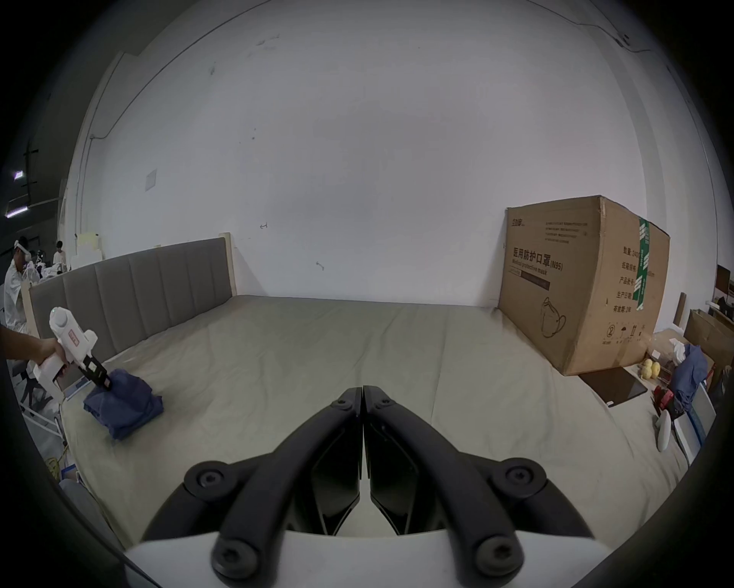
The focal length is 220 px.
> how far away is point (438, 291) from the camera in this shot
[A] 102.2 cm
[B] 46.9 cm
[A] 102.2 cm
> how far away is point (379, 157) from the camera in this shot
[A] 88.3 cm
[B] 51.4 cm
[C] 151.7 cm
[D] 260.8 cm
[A] 88.3 cm
> how far away is point (536, 312) from the camera in this shot
[A] 129.8 cm
[B] 269.8 cm
[C] 62.4 cm
[C] 62.4 cm
> how far away is point (450, 335) from the camera in this shot
[A] 45.2 cm
[B] 69.6 cm
[B] 69.6 cm
> how far away is point (325, 391) from the camera in this shot
[A] 80.0 cm
[B] 44.4 cm
[B] 44.4 cm
> how far away is point (213, 278) from the camera in this shot
[A] 70.2 cm
[B] 99.3 cm
[B] 99.3 cm
> What's the range from the camera to point (252, 423)?
[A] 17.5 cm
[B] 4.8 cm
[C] 9.2 cm
[D] 33.3 cm
[D] 33.3 cm
